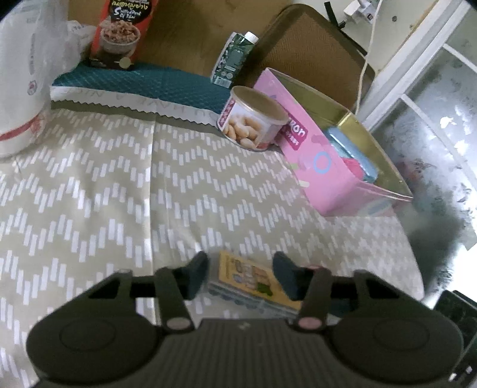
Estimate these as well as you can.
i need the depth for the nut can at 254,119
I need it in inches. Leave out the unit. 9.9
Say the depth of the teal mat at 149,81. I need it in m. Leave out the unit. 0.288
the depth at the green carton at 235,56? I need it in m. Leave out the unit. 0.370
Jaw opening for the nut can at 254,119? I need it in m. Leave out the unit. 0.077
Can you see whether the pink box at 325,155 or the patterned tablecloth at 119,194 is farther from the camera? pink box
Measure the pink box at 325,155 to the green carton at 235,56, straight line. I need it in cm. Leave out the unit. 28.4
